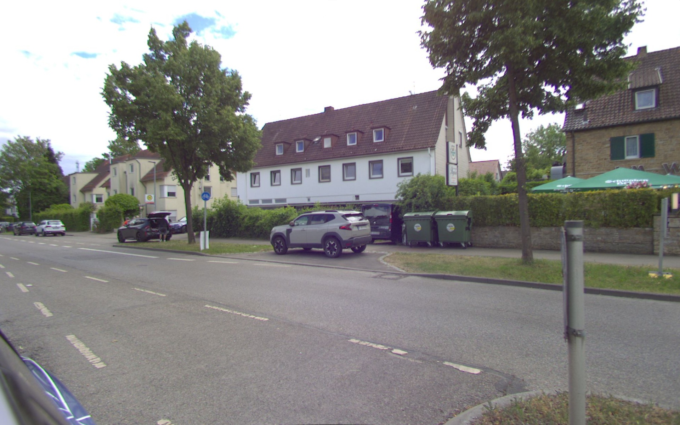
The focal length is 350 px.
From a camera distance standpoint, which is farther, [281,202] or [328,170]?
[281,202]

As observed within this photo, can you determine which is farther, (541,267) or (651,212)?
(651,212)

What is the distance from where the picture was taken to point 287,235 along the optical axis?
13548mm

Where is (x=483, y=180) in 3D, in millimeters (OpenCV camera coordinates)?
(9363, -1884, 22254)

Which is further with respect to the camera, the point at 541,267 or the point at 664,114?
the point at 664,114

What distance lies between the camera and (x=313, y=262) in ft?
38.0

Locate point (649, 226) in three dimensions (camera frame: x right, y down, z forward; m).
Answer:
(9.89, 0.45, 11.10)

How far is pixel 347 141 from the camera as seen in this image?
100 ft

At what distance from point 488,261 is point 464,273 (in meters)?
2.01

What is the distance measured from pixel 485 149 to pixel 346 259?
5.57m

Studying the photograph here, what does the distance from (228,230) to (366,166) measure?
1200cm

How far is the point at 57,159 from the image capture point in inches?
2497

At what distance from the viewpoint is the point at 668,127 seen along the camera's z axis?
2038 centimetres

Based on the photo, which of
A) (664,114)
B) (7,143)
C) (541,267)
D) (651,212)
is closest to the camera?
(541,267)

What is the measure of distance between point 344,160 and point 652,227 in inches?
848

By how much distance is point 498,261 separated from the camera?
9.91 metres

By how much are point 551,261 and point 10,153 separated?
259ft

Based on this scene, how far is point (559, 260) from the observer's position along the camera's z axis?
32.4 ft

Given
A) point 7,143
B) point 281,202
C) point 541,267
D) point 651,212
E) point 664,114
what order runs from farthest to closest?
point 7,143, point 281,202, point 664,114, point 651,212, point 541,267

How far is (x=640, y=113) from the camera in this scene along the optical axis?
21.4 m

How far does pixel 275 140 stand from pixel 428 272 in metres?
30.6

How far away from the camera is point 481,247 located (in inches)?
550

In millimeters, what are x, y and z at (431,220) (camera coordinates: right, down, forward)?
(3902, 347, 14213)
